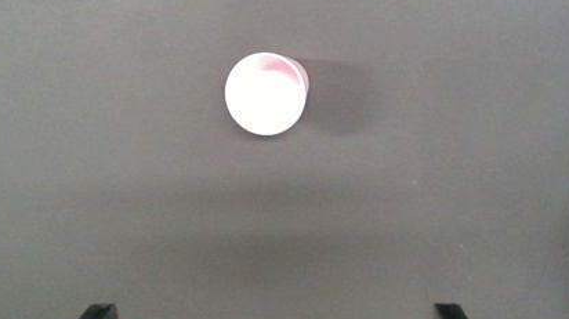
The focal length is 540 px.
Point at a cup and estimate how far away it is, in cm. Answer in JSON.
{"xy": [264, 94], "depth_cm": 52.9}
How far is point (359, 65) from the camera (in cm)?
56.2
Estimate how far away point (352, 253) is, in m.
0.602
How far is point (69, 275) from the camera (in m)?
0.670
